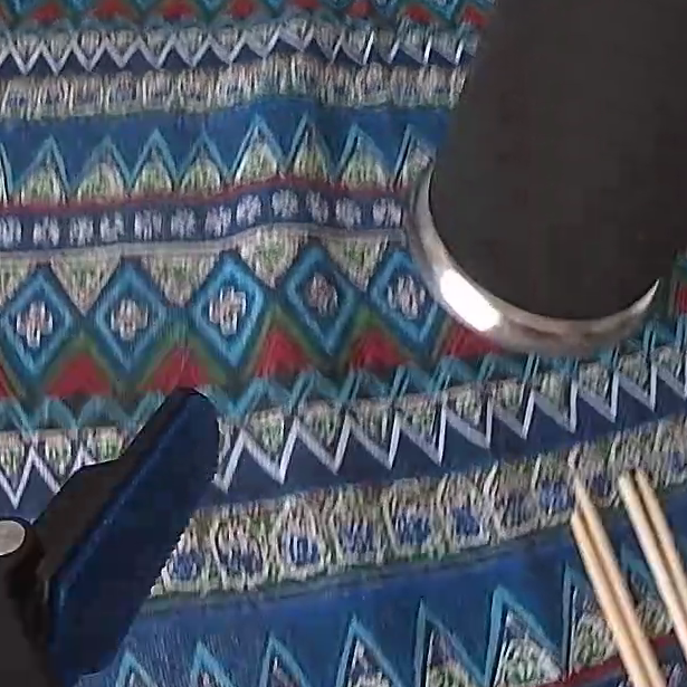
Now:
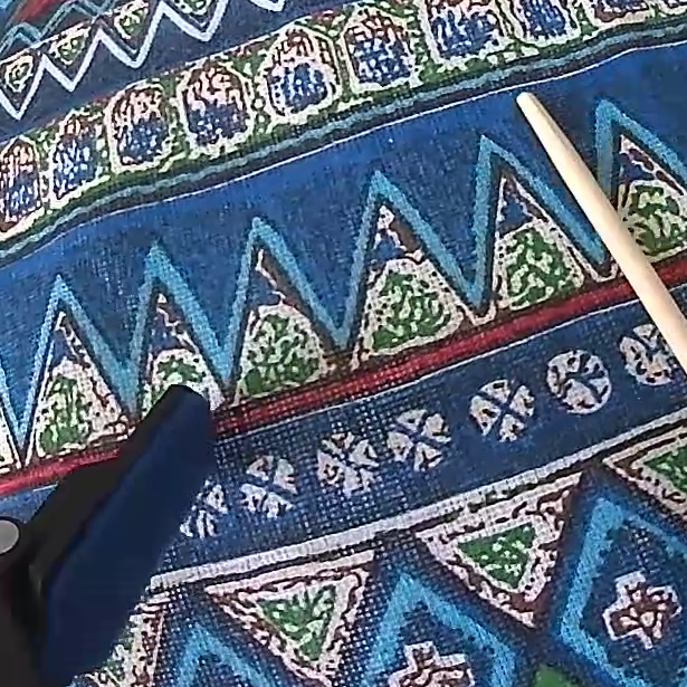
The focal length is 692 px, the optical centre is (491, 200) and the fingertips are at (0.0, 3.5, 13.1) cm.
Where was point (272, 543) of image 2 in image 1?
out of view
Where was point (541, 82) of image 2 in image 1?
[460, 570]
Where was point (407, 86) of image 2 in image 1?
[374, 562]
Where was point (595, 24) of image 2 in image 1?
[500, 531]
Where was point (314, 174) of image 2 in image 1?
[312, 613]
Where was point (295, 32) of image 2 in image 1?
[297, 507]
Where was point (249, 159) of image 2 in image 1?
[266, 595]
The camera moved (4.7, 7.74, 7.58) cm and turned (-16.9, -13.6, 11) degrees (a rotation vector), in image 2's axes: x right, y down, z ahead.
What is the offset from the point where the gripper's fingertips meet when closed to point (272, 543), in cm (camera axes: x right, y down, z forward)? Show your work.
In image 1: out of view, so can't triangulate
Depth ≈ 10.5 cm
Right of the camera ≈ -3.8 cm
Down from the camera ≈ 6.0 cm
Offset = (right, down, depth) - fingertips = (-3.8, 6.0, 10.5) - (0.0, 3.5, 13.1) = (-3.8, 2.5, -2.6) cm
If I closed now, would that point be between the fingertips? maybe
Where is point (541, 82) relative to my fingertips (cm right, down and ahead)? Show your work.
In image 1: (460, 570)
Lens distortion: too large to triangulate
Depth ≈ 14.5 cm
Right of the camera = (x - centre x) * depth / focal length = (541 - 491) * 14.5 / 692 = 1.0 cm
Down from the camera = (y - centre y) * depth / focal length = (82 - 200) * 14.5 / 692 = -2.5 cm
Offset = (right, down, depth) - fingertips = (1.0, -2.5, 14.5) - (0.0, 3.5, 13.1) = (1.0, -6.0, 1.4) cm
If I closed now, would that point be between the fingertips? no
